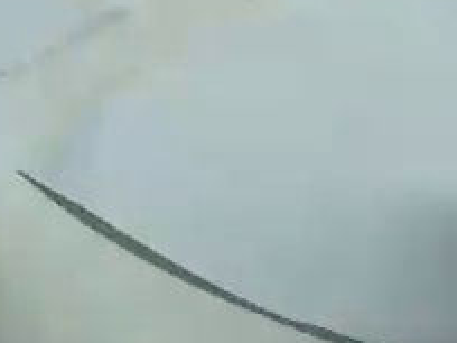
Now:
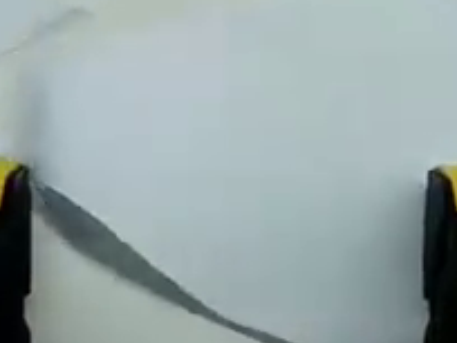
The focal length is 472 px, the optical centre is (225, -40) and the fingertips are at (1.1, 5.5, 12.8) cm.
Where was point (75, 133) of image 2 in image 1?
[107, 137]
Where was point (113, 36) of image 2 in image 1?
[141, 41]
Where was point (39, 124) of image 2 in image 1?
[71, 129]
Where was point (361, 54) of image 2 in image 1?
[392, 58]
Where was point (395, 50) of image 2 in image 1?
[423, 53]
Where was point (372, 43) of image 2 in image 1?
[401, 47]
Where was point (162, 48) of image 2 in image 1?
[194, 51]
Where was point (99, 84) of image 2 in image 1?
[131, 88]
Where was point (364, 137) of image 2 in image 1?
[400, 140]
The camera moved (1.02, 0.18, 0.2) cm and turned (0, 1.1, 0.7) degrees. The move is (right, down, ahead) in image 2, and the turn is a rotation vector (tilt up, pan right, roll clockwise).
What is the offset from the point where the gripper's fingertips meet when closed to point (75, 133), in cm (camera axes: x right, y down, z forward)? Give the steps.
Match in image 1: (107, 137)
Lens distortion: too large to triangulate
Estimated depth ≈ 13.9 cm
Right of the camera ≈ -4.8 cm
Down from the camera ≈ 5.5 cm
From the fingertips = (right, down, depth) - fingertips = (-4.8, 5.5, 13.9) - (1.1, 5.5, 12.8) = (-5.9, 0.0, 1.1) cm
Between the fingers? no
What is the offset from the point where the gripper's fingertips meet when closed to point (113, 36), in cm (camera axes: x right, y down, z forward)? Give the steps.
Match in image 1: (141, 41)
Lens distortion: too large to triangulate
Estimated depth ≈ 19.9 cm
Right of the camera ≈ -4.9 cm
Down from the camera ≈ 3.3 cm
From the fingertips = (right, down, depth) - fingertips = (-4.9, 3.3, 19.9) - (1.1, 5.5, 12.8) = (-6.0, -2.2, 7.1) cm
Between the fingers? no
